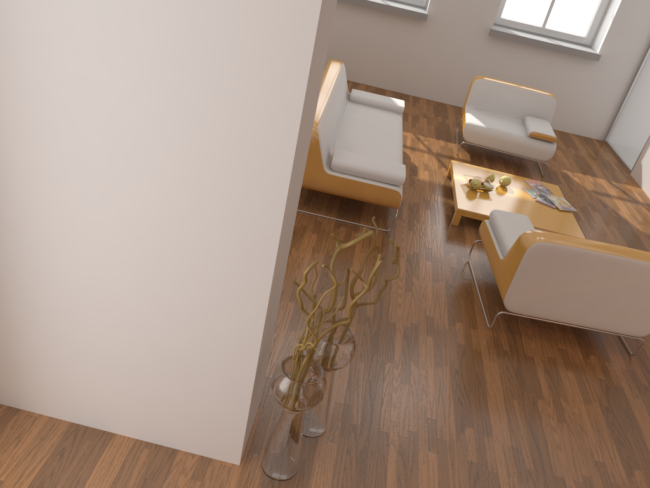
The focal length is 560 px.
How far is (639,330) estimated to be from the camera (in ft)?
10.6

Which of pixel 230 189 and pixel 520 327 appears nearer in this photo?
pixel 230 189

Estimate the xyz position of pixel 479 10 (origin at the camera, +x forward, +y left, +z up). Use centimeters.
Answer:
(670, -184, 278)

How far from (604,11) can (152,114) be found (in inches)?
275

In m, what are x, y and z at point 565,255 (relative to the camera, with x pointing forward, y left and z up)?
(3.00, -1.28, -0.06)

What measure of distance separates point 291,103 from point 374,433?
1622 mm

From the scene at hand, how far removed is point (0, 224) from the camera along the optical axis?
5.95 feet

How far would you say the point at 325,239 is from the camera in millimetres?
3840

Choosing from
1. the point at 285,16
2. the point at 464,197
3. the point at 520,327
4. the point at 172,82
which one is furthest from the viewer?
the point at 464,197

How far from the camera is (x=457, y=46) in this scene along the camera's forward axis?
693 cm

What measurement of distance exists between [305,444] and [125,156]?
1428mm

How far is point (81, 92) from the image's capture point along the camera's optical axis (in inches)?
60.8

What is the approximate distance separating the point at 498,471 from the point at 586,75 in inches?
232

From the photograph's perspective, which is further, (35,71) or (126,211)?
(126,211)

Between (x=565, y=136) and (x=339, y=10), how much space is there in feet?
10.6

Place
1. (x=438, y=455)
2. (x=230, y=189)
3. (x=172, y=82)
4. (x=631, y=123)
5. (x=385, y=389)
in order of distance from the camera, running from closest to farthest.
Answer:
1. (x=172, y=82)
2. (x=230, y=189)
3. (x=438, y=455)
4. (x=385, y=389)
5. (x=631, y=123)

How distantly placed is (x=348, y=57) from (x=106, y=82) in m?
6.06

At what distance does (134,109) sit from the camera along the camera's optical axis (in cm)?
155

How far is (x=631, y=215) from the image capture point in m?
5.29

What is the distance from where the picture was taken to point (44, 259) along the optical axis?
6.10ft

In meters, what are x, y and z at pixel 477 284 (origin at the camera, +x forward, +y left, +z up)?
(3.69, -1.00, -0.27)

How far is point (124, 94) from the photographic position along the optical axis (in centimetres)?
153

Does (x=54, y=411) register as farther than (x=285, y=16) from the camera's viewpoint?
Yes
